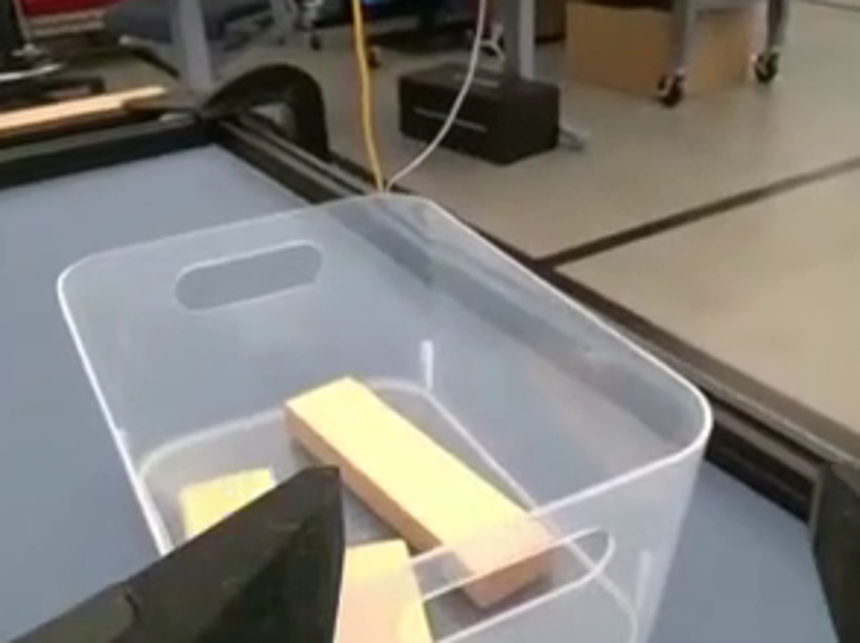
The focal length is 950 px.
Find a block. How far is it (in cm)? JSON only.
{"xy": [410, 480], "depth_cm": 31.0}
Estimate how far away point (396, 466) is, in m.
0.318
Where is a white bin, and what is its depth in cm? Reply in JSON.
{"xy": [241, 311], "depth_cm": 36.0}
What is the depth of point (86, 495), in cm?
34.1
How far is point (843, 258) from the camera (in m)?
2.457
